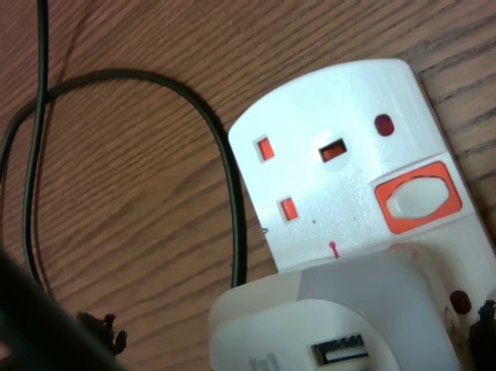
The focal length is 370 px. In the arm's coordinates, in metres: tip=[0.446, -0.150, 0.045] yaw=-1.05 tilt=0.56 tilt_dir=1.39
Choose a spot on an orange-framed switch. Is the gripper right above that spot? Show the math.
Orange-framed switch: at (419, 197)
Where the gripper would land: (291, 336)
Gap right in the image: about 0.027 m
Gap up in the image: about 0.035 m
Image right, in the arm's axes = (cos(yaw), sin(yaw)) = (cos(-1.05), sin(-1.05)) = (0.498, -0.867)
Image up, in the arm's axes = (-sin(yaw), cos(yaw)) = (0.867, 0.498)
Move = gap right * image right + gap up * image up = 0.027 * (0.498, -0.867) + 0.035 * (0.867, 0.498) = (0.044, -0.006) m
Goal = tip + move = (0.446, -0.150) + (0.044, -0.006) = (0.490, -0.156) m
Length of the move = sqrt(0.044^2 + (-0.006)^2) = 0.044 m
Lined up (within 0.02 m)? 0.044 >= 0.02, so no
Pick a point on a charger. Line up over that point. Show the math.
Charger: at (262, 328)
Where the gripper would land: (291, 336)
Gap right in the image: about -0.005 m
Gap up in the image: about 0.004 m
Image right, in the arm's axes = (cos(yaw), sin(yaw)) = (cos(-1.05), sin(-1.05)) = (0.498, -0.867)
Image up, in the arm's axes = (-sin(yaw), cos(yaw)) = (0.867, 0.498)
Move = gap right * image right + gap up * image up = -0.005 * (0.498, -0.867) + 0.004 * (0.867, 0.498) = (0.001, 0.006) m
Goal = tip + move = (0.446, -0.150) + (0.001, 0.006) = (0.447, -0.144) m
Length of the move = sqrt(0.001^2 + 0.006^2) = 0.006 m
Lined up to begin with (within 0.02 m)? 0.006 < 0.02, so yes
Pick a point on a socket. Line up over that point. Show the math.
Socket: at (341, 160)
Where the gripper would land: (291, 336)
Gap right in the image: about 0.004 m
Gap up in the image: about 0.046 m
Image right, in the arm's axes = (cos(yaw), sin(yaw)) = (cos(-1.05), sin(-1.05)) = (0.498, -0.867)
Image up, in the arm's axes = (-sin(yaw), cos(yaw)) = (0.867, 0.498)
Move = gap right * image right + gap up * image up = 0.004 * (0.498, -0.867) + 0.046 * (0.867, 0.498) = (0.042, 0.019) m
Goal = tip + move = (0.446, -0.150) + (0.042, 0.019) = (0.488, -0.131) m
Length of the move = sqrt(0.042^2 + 0.019^2) = 0.046 m
Lined up to begin with (within 0.02 m)? 0.046 >= 0.02, so no
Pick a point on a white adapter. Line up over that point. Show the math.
White adapter: at (318, 341)
Where the gripper would land: (291, 336)
Gap right in the image: about 0.010 m
Gap up in the image: about 0.003 m
Image right, in the arm's axes = (cos(yaw), sin(yaw)) = (cos(-1.05), sin(-1.05)) = (0.498, -0.867)
Image up, in the arm's axes = (-sin(yaw), cos(yaw)) = (0.867, 0.498)
Move = gap right * image right + gap up * image up = 0.010 * (0.498, -0.867) + 0.003 * (0.867, 0.498) = (0.008, -0.007) m
Goal = tip + move = (0.446, -0.150) + (0.008, -0.007) = (0.454, -0.157) m
Length of the move = sqrt(0.008^2 + (-0.007)^2) = 0.011 m
Lined up to begin with (within 0.02 m)? 0.011 < 0.02, so yes
